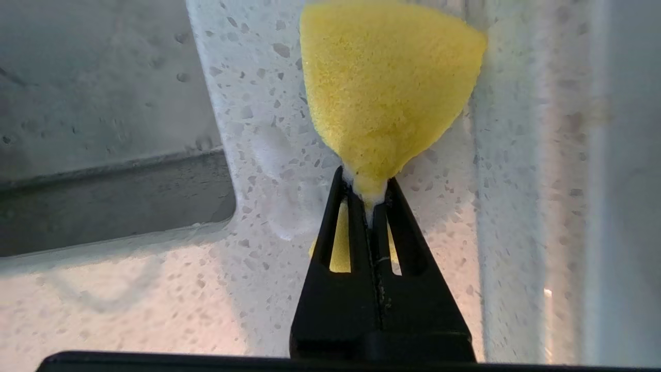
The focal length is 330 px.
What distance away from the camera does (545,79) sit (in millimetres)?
92

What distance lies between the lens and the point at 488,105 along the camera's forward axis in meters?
0.114

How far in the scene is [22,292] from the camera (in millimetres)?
150

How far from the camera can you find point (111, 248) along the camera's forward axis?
6.01 inches

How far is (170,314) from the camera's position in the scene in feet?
0.506

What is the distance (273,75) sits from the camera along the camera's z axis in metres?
0.129

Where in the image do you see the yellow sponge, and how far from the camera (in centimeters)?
(385, 88), 10.6 centimeters

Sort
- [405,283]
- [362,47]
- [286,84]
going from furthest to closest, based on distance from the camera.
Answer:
[286,84] → [362,47] → [405,283]

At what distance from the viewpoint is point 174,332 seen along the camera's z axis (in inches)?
6.17

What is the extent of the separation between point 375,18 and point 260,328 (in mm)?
139

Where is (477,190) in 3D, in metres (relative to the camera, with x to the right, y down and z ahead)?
(0.061, 0.001, 0.136)

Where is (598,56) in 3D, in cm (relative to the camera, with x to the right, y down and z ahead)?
(7.1, -3.4, 8.6)

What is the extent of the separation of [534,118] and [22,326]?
0.226m

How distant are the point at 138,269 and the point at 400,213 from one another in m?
0.120

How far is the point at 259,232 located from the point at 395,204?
0.065 metres

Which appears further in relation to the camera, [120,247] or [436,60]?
[120,247]

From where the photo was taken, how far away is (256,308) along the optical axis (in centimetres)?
15.4

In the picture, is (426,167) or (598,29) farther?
(426,167)
